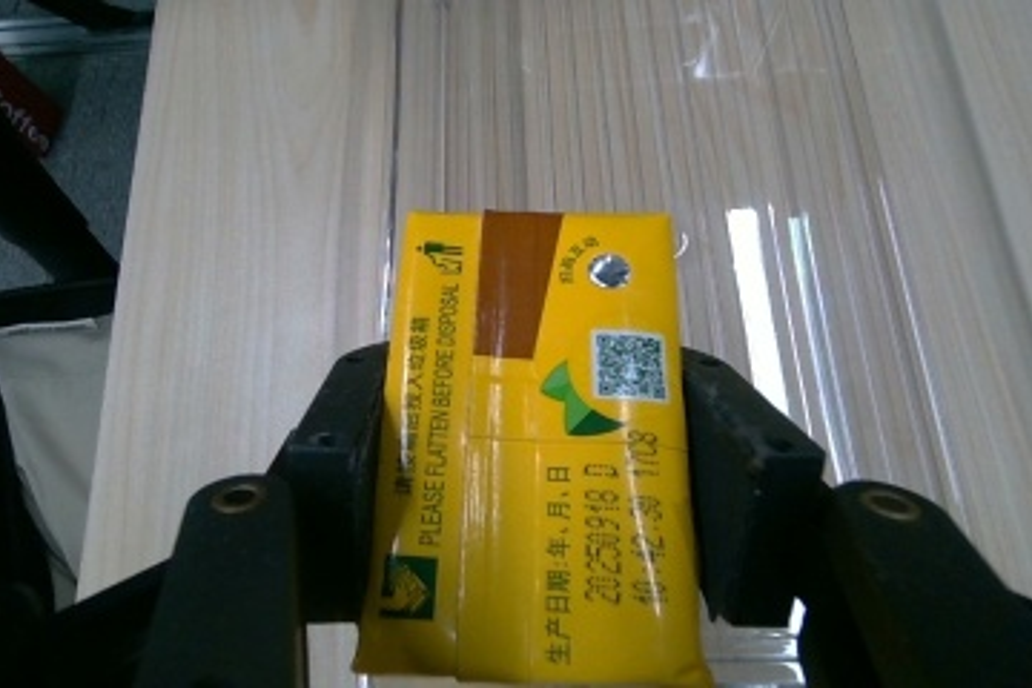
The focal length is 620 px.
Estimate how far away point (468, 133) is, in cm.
23.3
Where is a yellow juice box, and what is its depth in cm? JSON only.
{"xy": [534, 580], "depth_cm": 6.9}
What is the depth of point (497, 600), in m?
0.068
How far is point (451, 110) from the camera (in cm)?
23.7
